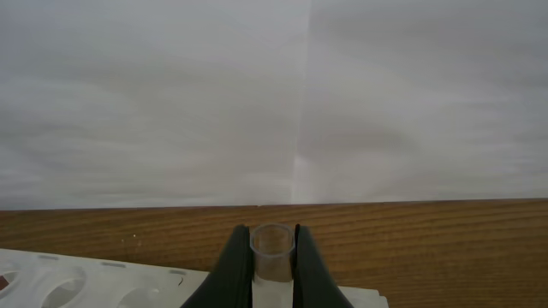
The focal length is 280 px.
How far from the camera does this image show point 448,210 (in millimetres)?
288

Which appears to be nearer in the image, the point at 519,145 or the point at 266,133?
the point at 266,133

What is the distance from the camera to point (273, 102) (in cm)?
22.5

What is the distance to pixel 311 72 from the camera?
21.3 centimetres

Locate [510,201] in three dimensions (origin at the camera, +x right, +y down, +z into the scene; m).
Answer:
(0.260, 0.049, 0.303)

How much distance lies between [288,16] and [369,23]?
0.06 metres

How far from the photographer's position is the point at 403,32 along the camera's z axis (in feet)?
0.66

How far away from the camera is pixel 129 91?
21.7cm

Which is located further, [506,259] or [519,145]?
[519,145]

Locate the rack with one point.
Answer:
(77, 281)

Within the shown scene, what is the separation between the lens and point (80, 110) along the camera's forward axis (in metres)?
0.23

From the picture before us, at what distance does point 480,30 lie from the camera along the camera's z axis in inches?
8.16

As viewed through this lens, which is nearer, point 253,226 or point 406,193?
point 253,226

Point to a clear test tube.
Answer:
(272, 241)

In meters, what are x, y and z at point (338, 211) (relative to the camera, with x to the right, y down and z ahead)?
(0.066, 0.055, 0.282)

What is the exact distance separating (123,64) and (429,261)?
0.959 feet

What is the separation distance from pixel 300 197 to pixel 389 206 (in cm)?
9.4

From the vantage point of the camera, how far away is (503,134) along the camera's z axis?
259 millimetres

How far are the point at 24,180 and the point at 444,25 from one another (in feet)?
1.25
